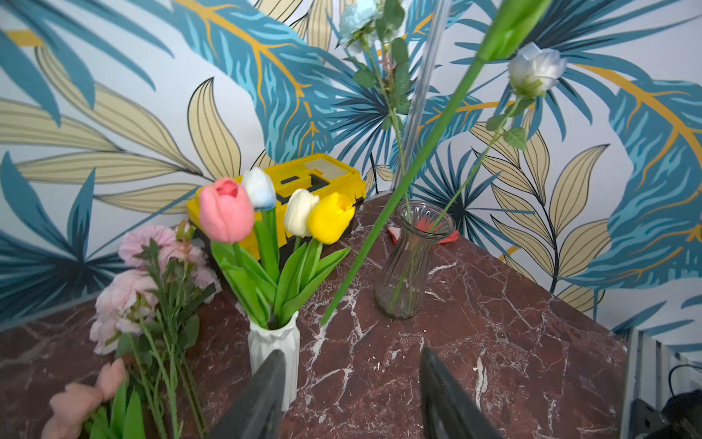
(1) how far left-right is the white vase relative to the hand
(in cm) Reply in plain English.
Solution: 8.8 cm to the left to line up with the white vase.
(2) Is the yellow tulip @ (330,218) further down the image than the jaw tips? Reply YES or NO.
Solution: NO.
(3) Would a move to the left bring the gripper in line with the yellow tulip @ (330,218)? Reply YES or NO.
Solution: YES
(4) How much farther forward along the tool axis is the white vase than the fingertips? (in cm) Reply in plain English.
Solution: 11.4 cm in the pointing direction.
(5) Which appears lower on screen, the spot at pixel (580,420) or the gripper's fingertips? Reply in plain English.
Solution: In the photo, the spot at pixel (580,420) appears lower than the gripper's fingertips.
